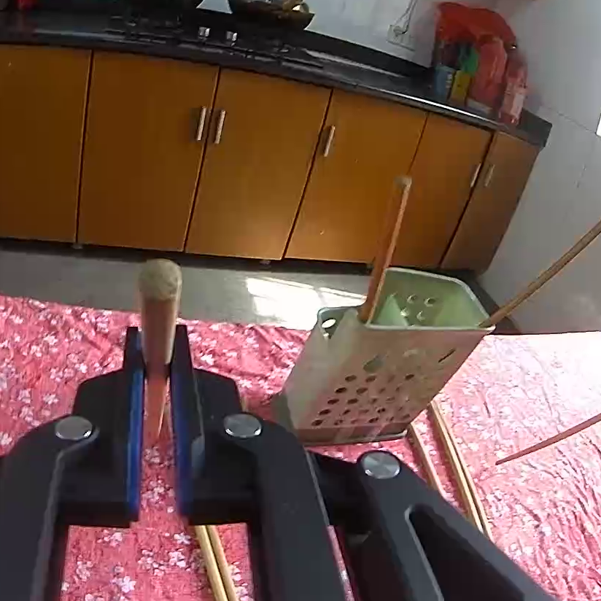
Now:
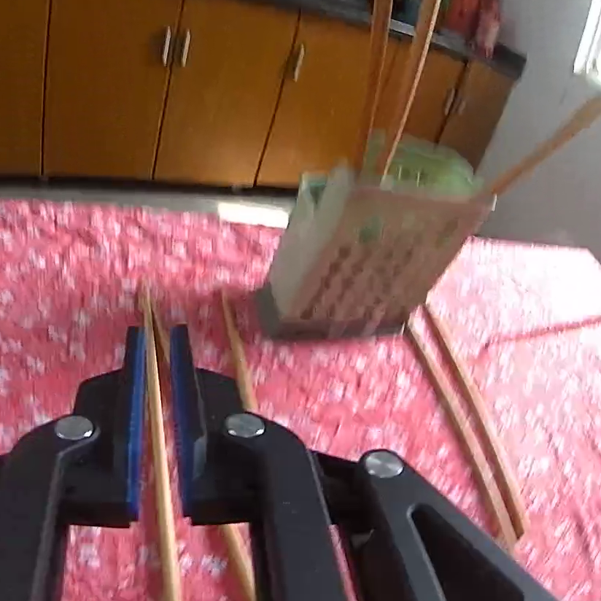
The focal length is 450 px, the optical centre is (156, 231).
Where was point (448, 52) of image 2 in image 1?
[475, 123]
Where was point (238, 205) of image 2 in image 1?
[266, 282]
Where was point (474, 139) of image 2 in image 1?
[499, 211]
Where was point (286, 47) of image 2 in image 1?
[317, 125]
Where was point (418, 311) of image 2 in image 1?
[422, 412]
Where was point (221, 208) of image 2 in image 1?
[249, 285]
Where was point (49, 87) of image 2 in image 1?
[87, 160]
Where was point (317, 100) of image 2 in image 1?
[346, 176]
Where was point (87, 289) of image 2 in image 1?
hidden
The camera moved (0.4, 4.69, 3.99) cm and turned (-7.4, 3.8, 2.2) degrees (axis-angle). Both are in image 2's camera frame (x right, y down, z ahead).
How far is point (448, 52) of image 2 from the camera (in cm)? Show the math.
Same point in image 1: (475, 123)
Lens distortion: too large to triangulate
Depth by eye ≈ 135.1 cm
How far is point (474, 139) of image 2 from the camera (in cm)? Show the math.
Same point in image 1: (499, 211)
Lens distortion: too large to triangulate
Depth by eye ≈ 162.3 cm
